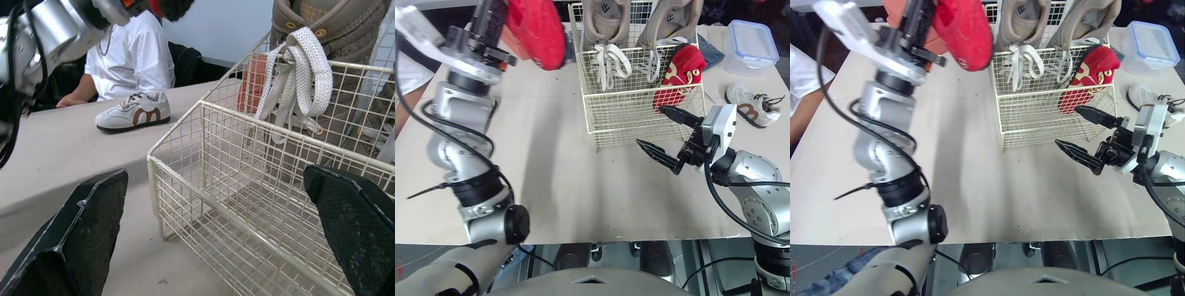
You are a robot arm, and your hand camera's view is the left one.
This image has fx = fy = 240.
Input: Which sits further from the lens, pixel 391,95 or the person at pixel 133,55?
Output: the person at pixel 133,55
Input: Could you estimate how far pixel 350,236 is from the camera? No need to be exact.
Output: 7 cm
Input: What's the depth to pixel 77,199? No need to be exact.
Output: 7 cm
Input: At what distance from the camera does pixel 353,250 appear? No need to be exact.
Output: 7 cm
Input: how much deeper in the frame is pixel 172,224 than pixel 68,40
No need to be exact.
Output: 6 cm
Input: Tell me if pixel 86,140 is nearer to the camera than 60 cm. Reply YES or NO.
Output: YES
